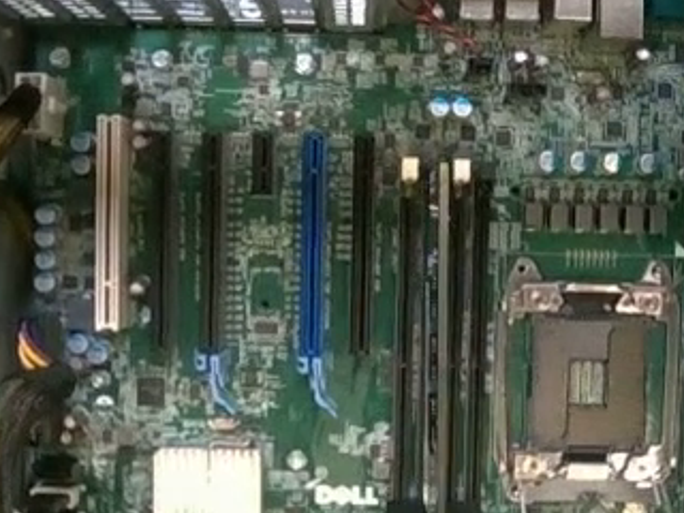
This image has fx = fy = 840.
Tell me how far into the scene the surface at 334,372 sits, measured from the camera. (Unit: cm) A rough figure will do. I'd say 35cm.
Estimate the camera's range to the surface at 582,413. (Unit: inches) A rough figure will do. Somewhere near 14in.
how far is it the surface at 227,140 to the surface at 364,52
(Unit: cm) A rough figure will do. Roughly 7cm in a straight line.
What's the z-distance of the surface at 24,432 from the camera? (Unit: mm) Looks like 281mm.
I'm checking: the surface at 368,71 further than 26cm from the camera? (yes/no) yes
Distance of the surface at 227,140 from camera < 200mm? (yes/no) no
